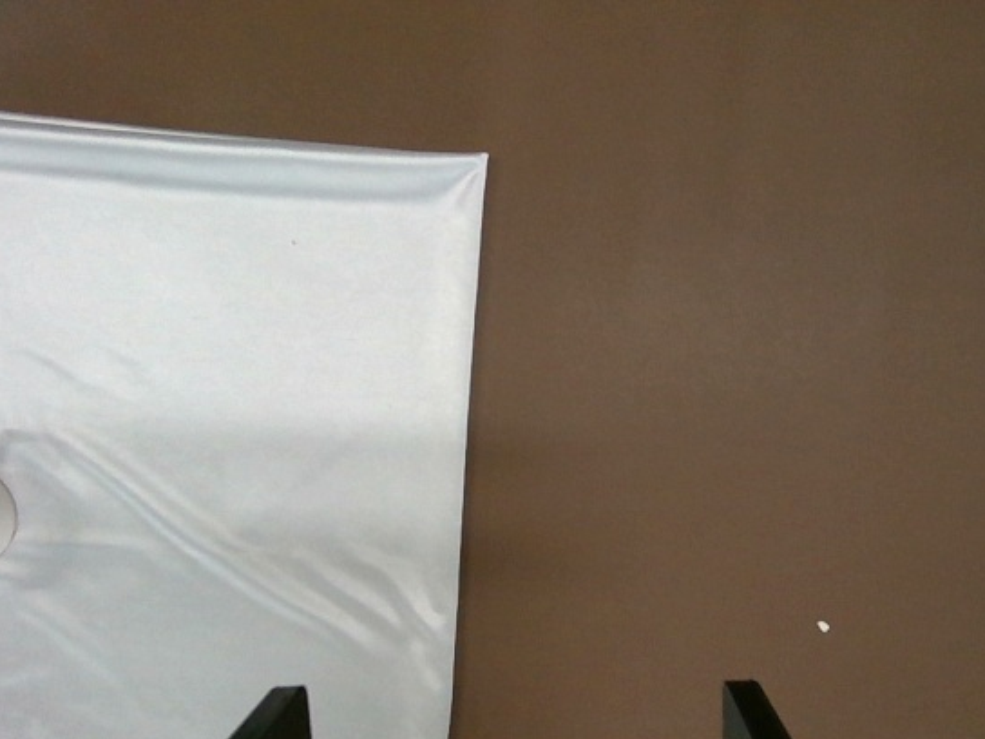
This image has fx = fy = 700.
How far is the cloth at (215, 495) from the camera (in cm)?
55.4
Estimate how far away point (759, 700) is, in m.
0.135
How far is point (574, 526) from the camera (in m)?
0.566
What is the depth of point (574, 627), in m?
0.574
